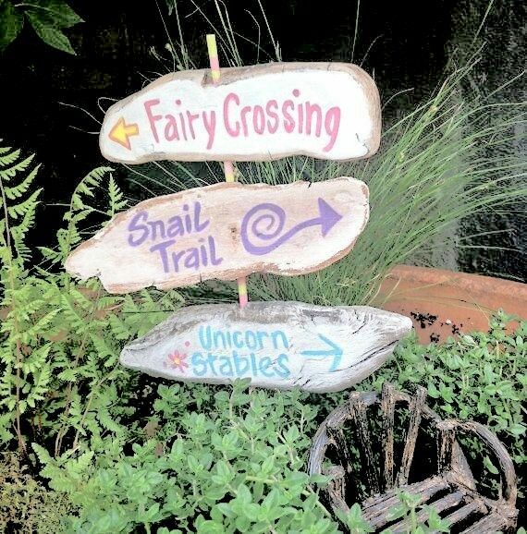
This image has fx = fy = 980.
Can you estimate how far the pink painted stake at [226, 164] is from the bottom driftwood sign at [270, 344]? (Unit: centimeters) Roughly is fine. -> 11 centimetres
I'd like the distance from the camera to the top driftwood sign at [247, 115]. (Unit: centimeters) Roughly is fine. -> 54 centimetres
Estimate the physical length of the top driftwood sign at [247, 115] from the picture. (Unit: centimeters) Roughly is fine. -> 15 centimetres
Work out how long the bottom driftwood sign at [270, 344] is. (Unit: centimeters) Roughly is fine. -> 17 centimetres
